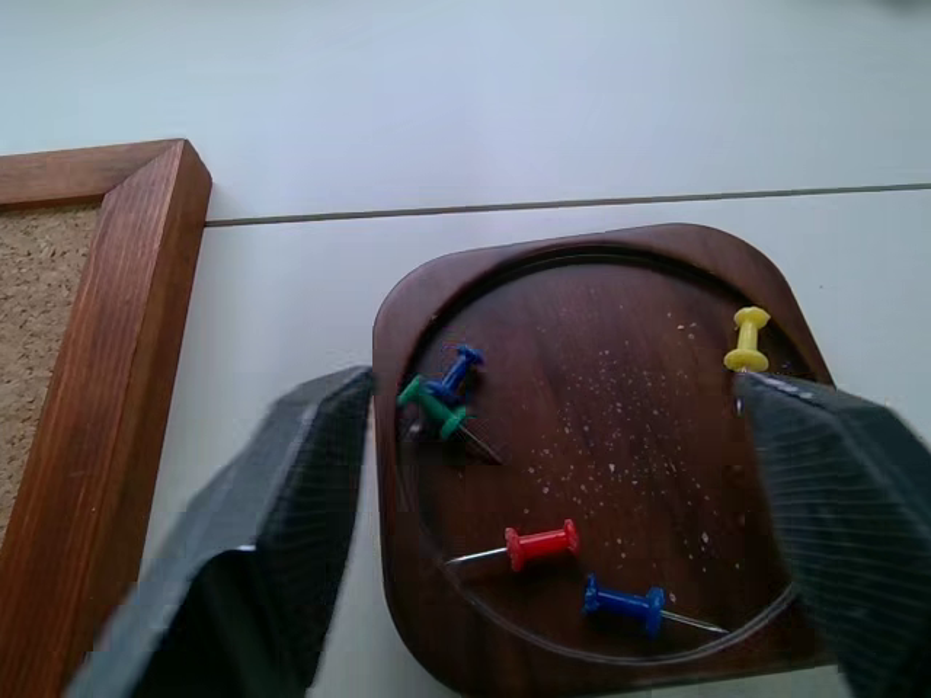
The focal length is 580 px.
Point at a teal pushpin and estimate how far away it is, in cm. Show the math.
Position in the image: (451, 420)
Endpoints: (407, 386), (501, 462)
Span in pixels = sqrt((501 - 407)^2 + (462 - 386)^2) = 121 px
Physical span: about 2.9 cm
Distance from the camera = focal length * physical span / span in pixels = 580 * 2.9 / 121 = 13.9 cm
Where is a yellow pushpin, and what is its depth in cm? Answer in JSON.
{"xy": [751, 319], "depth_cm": 14.4}
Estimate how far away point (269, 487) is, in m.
0.064
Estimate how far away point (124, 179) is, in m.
0.160
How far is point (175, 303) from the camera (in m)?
0.153
